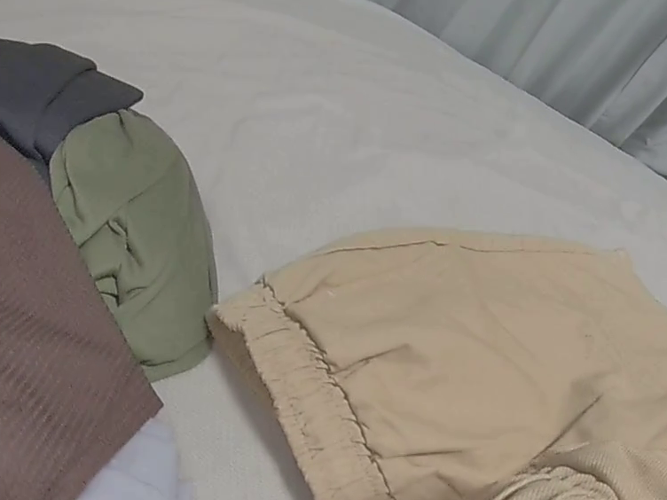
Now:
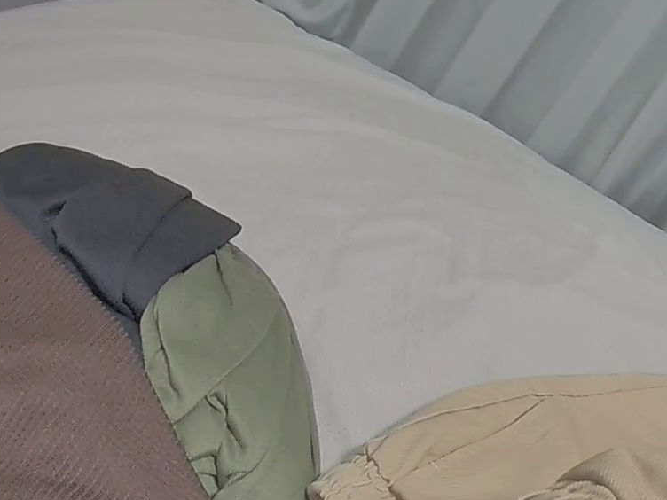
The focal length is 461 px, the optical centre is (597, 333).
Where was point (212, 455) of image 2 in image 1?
[113, 274]
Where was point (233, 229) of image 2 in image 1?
[135, 95]
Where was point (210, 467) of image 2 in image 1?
[111, 287]
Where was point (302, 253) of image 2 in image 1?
[203, 122]
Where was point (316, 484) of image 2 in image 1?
[213, 308]
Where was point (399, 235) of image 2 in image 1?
[301, 108]
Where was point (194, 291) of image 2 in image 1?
[98, 136]
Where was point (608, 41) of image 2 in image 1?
out of view
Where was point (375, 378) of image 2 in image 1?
[274, 226]
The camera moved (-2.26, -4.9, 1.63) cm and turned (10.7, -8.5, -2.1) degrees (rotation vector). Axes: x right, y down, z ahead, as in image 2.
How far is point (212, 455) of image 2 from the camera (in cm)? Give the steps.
Same point in image 1: (113, 274)
Lens distortion: too large to triangulate
Estimated depth ≈ 14.0 cm
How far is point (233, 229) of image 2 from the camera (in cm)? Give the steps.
Same point in image 1: (135, 95)
Lens distortion: too large to triangulate
Estimated depth ≈ 21.8 cm
